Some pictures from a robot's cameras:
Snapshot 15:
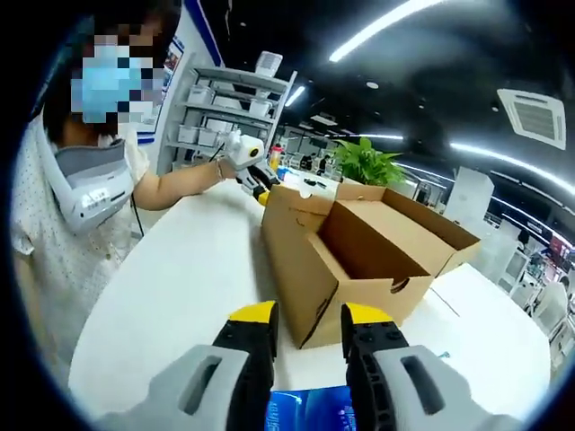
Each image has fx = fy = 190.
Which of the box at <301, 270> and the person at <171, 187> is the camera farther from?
The person.

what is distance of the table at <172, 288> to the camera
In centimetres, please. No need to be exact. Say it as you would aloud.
Seventeen centimetres.

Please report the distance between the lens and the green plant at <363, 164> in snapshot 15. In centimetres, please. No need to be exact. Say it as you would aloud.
Seventy-eight centimetres.

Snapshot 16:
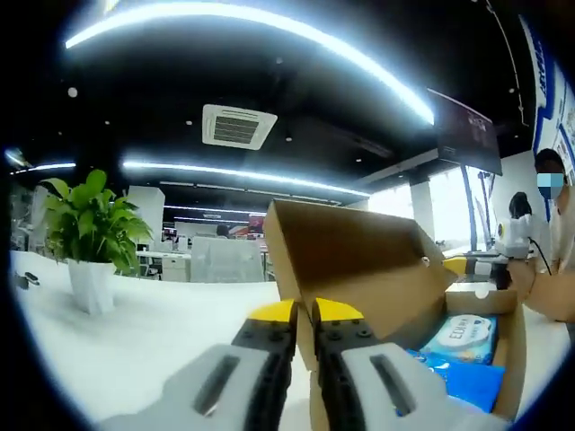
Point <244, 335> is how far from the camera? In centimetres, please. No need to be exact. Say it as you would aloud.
Seven centimetres.

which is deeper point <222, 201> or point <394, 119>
Point <222, 201>.

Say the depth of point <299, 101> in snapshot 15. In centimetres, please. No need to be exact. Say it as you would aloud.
Four hundred fifty-eight centimetres.

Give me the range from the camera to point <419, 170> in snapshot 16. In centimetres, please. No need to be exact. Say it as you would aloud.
Three hundred ninety centimetres.

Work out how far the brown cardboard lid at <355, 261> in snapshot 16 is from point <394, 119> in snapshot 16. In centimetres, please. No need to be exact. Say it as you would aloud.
Three hundred four centimetres.

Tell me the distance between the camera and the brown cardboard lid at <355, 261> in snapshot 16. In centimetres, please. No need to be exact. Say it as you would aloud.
Twenty-two centimetres.

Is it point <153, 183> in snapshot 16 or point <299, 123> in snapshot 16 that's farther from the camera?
Point <153, 183> in snapshot 16.

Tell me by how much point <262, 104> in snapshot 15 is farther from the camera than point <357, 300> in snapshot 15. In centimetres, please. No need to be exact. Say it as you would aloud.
Two hundred sixteen centimetres.

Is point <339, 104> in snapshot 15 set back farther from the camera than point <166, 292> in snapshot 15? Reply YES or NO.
YES.

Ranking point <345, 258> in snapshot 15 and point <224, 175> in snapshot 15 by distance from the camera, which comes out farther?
Point <224, 175> in snapshot 15.

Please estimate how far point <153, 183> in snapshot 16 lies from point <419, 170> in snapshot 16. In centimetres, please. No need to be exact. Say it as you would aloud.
Six hundred ninety-one centimetres.

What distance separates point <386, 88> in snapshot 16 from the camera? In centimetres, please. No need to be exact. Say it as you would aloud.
One hundred eighty centimetres.

